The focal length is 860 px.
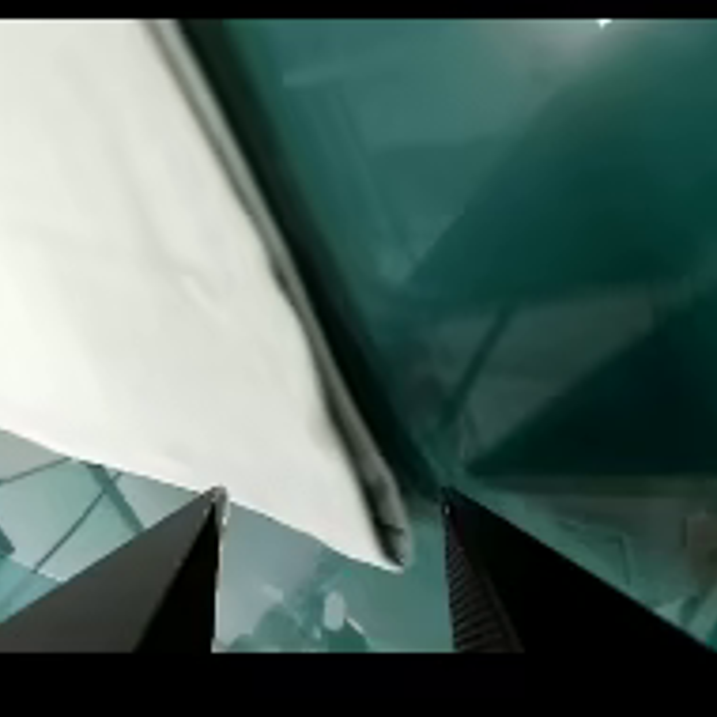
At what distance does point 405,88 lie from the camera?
0.466 feet

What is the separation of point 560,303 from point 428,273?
0.081ft

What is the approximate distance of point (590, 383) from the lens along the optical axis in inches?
6.21

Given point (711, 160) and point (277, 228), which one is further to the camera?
point (277, 228)

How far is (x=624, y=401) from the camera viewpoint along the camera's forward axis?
156 millimetres

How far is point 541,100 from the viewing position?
0.434 ft

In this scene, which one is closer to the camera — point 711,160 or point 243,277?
point 711,160

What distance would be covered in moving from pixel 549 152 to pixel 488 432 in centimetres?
6.2

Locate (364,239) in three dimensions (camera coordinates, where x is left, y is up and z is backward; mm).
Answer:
(-1, 22, -164)

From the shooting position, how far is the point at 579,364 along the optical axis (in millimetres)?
156

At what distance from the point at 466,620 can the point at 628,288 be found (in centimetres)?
6.6

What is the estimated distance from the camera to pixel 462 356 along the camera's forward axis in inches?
6.66

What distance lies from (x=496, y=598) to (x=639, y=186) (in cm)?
6.5

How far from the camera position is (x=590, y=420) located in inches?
6.41

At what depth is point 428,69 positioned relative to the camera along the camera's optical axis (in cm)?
13.8

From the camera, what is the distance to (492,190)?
0.145 m

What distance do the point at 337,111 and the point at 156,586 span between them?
85 millimetres

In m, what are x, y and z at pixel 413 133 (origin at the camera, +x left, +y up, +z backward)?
(-0.009, 0.037, -0.146)

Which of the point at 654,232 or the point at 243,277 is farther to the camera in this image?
the point at 243,277

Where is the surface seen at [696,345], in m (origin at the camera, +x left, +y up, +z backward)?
(-0.053, 0.002, -0.143)

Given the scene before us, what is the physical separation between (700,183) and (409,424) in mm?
81
